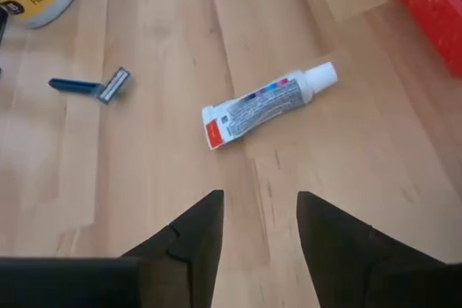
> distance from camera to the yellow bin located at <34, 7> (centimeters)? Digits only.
37.1
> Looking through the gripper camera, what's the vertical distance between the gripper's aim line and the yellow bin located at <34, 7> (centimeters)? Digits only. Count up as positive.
10.2
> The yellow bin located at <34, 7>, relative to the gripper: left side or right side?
left
